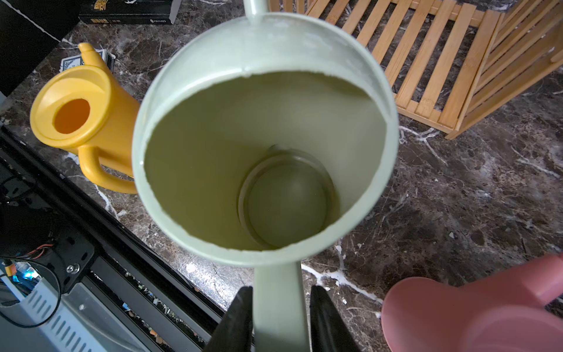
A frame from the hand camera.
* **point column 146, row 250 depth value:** 28.6 centimeters.
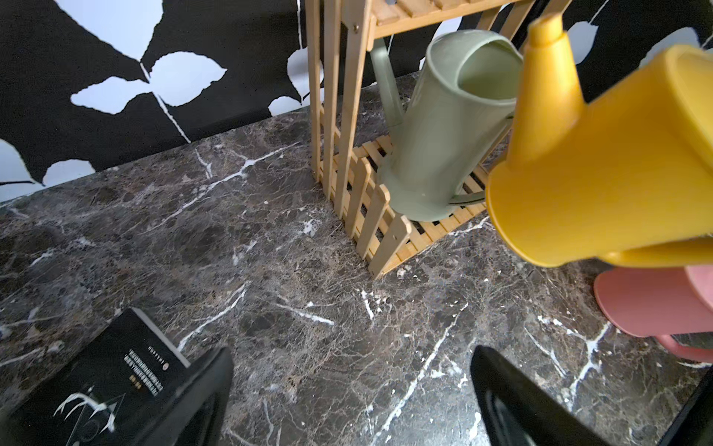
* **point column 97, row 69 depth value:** 32.5 centimeters.
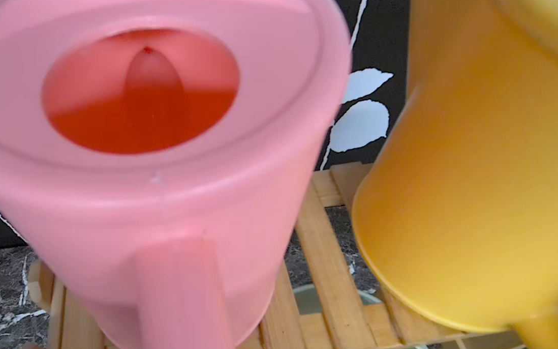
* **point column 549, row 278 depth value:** 12.9 centimeters.
